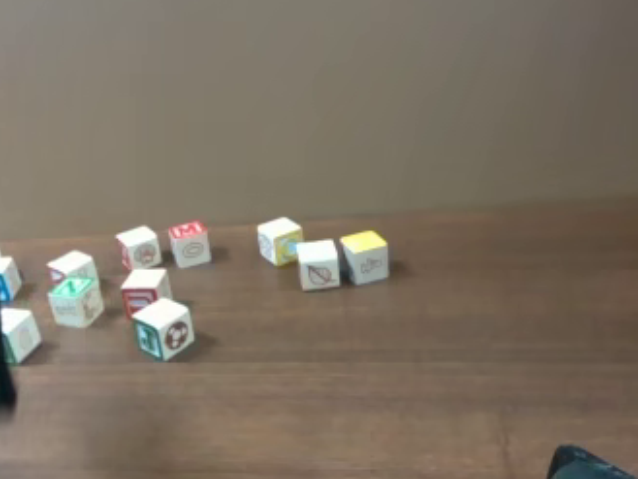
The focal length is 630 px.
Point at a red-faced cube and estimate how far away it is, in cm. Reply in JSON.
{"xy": [144, 286], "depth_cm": 48.9}
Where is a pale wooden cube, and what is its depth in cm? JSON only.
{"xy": [161, 320], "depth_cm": 44.2}
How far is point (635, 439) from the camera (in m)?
0.326
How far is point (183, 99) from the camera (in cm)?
60.0
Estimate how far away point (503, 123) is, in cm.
57.2
